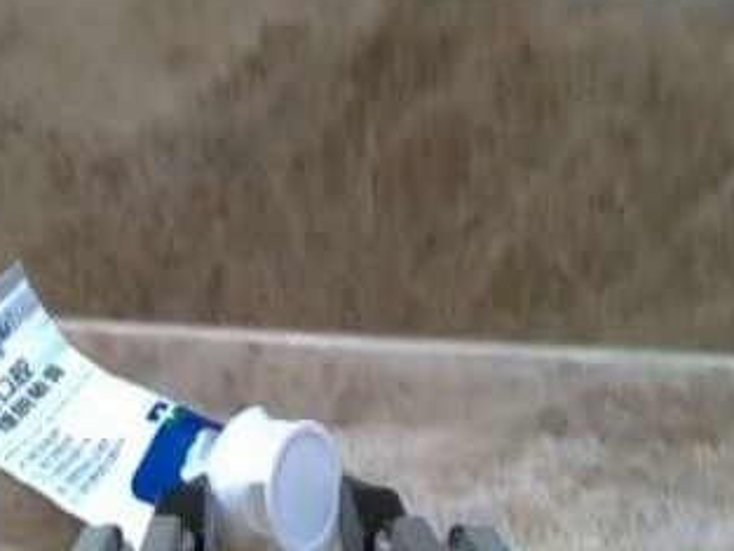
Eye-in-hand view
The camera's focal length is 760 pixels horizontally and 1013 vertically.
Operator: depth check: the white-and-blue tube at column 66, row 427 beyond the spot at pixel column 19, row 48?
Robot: no
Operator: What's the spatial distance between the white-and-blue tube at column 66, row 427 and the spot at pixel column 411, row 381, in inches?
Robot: 5.9 in
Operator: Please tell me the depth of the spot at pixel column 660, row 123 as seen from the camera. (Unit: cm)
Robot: 33.5 cm
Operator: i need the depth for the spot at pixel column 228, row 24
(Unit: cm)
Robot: 29.7 cm
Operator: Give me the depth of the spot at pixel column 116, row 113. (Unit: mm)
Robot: 303 mm
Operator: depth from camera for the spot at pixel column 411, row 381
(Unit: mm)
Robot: 337 mm
